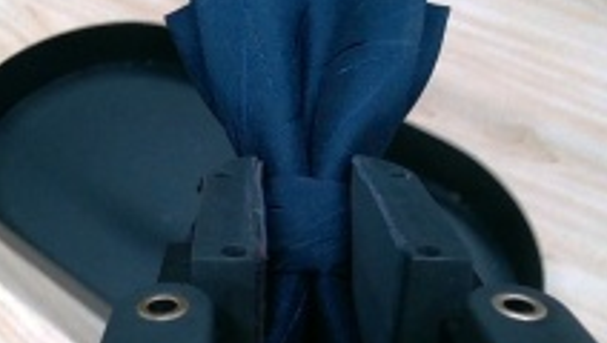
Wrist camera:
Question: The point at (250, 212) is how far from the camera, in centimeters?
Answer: The point at (250, 212) sits about 8.8 cm away.

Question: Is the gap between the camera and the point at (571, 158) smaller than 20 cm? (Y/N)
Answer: N

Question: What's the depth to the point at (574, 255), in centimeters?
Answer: Close to 28.9 cm.

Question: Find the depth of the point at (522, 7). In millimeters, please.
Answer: Its depth is about 428 mm.

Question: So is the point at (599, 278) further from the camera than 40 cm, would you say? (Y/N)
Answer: N

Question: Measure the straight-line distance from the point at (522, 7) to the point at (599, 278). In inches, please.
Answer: Estimated: 8.5 in.

